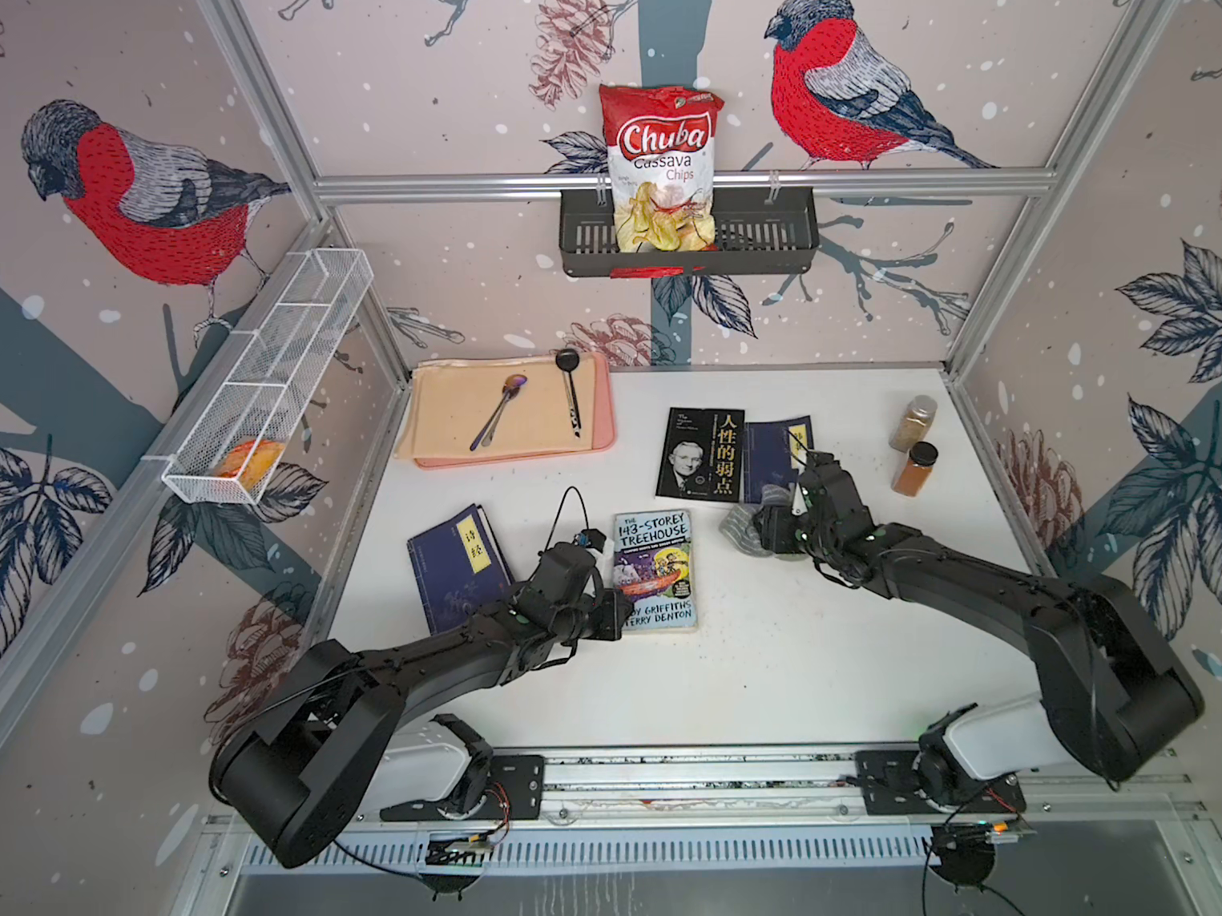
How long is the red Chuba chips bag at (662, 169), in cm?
22.8
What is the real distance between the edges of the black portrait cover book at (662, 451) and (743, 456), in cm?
14.8
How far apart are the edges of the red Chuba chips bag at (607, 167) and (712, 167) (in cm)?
15.4
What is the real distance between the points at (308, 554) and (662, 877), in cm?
71.3
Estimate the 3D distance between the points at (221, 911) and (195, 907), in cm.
4.0
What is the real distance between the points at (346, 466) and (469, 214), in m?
0.544
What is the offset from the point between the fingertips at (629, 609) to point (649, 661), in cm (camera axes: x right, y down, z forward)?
3.0, 7.2, -1.5
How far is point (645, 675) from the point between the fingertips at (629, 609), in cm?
9.8
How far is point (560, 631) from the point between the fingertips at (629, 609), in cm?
17.9
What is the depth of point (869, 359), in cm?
128.1
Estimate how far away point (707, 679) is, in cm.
84.7
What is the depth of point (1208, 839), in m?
0.716
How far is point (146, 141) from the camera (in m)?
0.665
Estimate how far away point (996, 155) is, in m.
0.934
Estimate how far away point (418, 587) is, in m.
0.903
